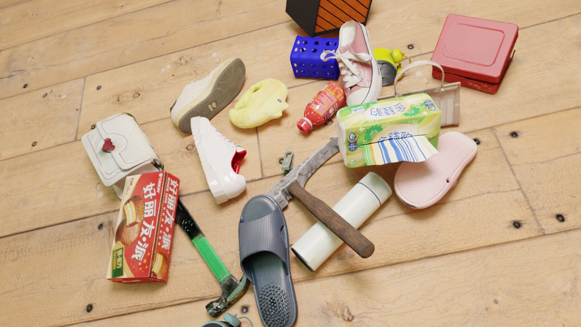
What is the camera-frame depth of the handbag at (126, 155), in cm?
103.5
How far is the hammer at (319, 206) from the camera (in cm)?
81.5
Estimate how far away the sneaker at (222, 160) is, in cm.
97.8
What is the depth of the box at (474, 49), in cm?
93.7
